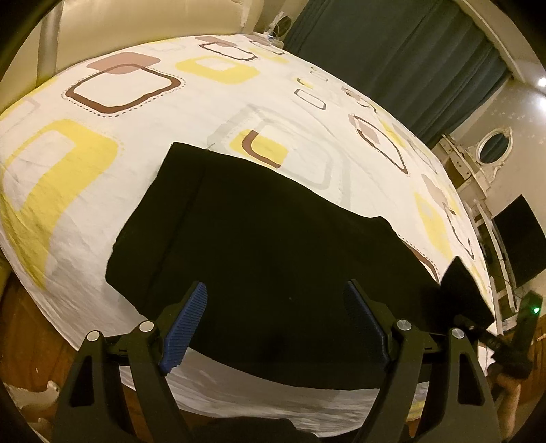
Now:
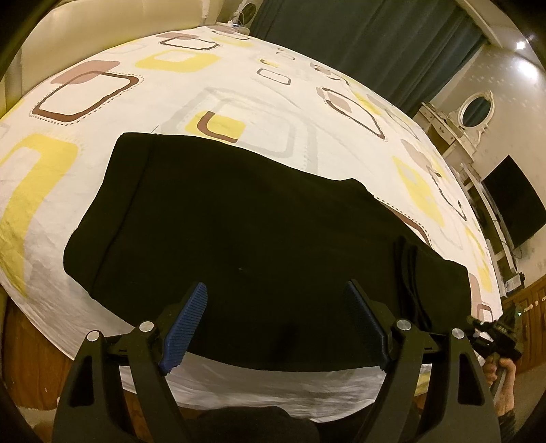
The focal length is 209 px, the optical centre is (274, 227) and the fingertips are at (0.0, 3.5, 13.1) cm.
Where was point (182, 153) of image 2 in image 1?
[236, 176]
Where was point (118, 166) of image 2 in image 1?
[168, 178]
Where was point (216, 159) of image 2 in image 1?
[268, 187]
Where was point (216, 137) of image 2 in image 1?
[261, 160]
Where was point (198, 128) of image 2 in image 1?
[242, 147]
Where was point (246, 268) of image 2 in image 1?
[293, 297]
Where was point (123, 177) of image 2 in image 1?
[173, 191]
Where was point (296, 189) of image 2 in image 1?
[333, 223]
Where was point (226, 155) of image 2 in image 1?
[277, 185]
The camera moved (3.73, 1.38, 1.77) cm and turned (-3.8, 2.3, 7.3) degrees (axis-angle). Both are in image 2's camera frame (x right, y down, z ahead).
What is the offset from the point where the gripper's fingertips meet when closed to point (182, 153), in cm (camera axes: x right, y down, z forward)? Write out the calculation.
Same point in image 1: (236, 176)
Lens distortion: too large to triangulate
Estimated depth ≈ 18.6 cm
Right of the camera ≈ -9.3 cm
Down from the camera ≈ -7.4 cm
From the fingertips = (right, down, depth) - fingertips = (-9.3, -7.4, 18.6) - (0.0, 3.5, 13.1) = (-9.3, -10.9, 5.5) cm
Between the fingers? no
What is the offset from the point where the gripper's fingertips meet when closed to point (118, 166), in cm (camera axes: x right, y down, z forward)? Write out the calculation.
Same point in image 1: (168, 178)
Lens distortion: too large to triangulate
Estimated depth ≈ 15.6 cm
Right of the camera ≈ -15.3 cm
Down from the camera ≈ -5.9 cm
From the fingertips = (right, down, depth) - fingertips = (-15.3, -5.9, 15.6) - (0.0, 3.5, 13.1) = (-15.3, -9.4, 2.5) cm
Between the fingers? no
